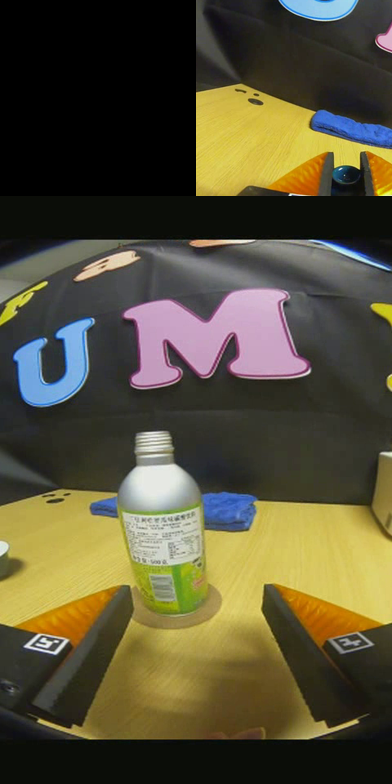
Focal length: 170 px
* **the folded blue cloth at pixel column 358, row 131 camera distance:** 48.8 centimeters
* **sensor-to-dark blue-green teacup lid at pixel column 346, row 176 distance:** 11.4 centimeters
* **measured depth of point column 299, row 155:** 32.1 centimeters
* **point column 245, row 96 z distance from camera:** 60.4 centimeters
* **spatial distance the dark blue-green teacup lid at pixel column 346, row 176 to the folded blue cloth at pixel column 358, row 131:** 40.9 centimeters
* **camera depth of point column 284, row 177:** 10.5 centimeters
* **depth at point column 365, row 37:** 50.5 centimeters
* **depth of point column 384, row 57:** 51.7 centimeters
